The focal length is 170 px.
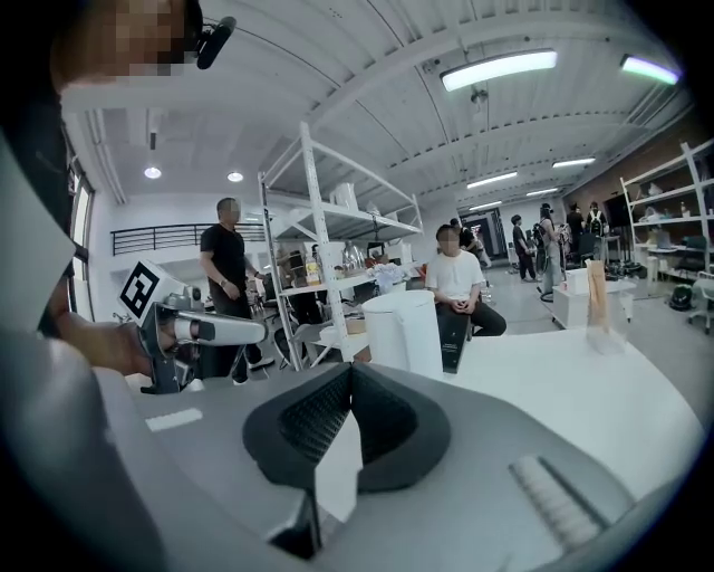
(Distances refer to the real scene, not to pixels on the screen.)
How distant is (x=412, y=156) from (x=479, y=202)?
334.3 centimetres

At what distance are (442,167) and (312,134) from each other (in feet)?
9.281

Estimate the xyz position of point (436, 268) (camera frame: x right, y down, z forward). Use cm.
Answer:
(81.8, -10.7, 156.1)

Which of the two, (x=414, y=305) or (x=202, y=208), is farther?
(x=202, y=208)

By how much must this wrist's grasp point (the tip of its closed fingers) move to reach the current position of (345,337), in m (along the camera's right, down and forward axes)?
(-0.036, 0.247, 0.734)

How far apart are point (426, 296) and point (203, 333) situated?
1.041ft

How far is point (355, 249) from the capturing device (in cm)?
109.3

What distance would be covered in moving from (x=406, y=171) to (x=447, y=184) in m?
1.757

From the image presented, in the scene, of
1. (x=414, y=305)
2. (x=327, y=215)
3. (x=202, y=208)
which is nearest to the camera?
(x=414, y=305)

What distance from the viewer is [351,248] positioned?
3.583 feet

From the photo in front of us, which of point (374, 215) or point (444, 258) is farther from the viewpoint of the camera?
point (444, 258)

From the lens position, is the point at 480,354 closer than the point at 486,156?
Yes

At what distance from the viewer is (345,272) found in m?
1.088

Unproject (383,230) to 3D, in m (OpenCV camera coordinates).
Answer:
(0.307, -0.506, 1.695)

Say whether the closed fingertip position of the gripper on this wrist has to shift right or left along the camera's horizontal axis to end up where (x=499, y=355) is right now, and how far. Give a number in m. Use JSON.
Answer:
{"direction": "right", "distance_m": 0.415}

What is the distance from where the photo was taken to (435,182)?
145.99 inches

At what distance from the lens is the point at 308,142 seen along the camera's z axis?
791mm

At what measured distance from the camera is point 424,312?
247 millimetres

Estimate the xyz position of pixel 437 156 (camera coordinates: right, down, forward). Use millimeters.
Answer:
(1536, -2233, 2495)

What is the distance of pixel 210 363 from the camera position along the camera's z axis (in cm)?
17.1

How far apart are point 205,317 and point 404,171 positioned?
3778mm

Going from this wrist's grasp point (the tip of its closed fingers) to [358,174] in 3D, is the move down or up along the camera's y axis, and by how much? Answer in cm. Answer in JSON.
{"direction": "up", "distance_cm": 92.9}

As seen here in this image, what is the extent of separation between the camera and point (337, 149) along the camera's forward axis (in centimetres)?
191.9

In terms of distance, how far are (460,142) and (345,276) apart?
3.070 meters

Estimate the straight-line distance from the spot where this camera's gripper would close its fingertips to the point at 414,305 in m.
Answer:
0.167

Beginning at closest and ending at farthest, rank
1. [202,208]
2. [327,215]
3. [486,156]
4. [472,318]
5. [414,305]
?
[414,305], [327,215], [472,318], [486,156], [202,208]

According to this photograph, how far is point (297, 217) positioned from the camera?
98.0 cm
